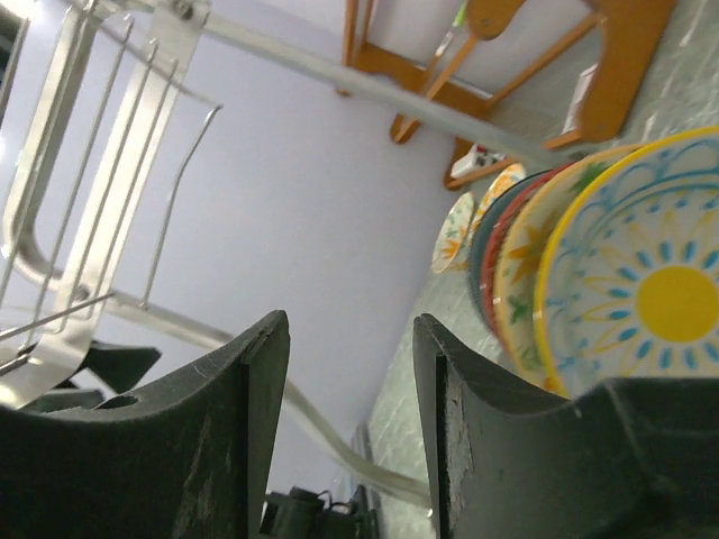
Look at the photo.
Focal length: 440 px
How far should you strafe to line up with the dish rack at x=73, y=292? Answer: Left by 18.6 cm
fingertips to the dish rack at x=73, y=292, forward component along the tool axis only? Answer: About 8.3 cm
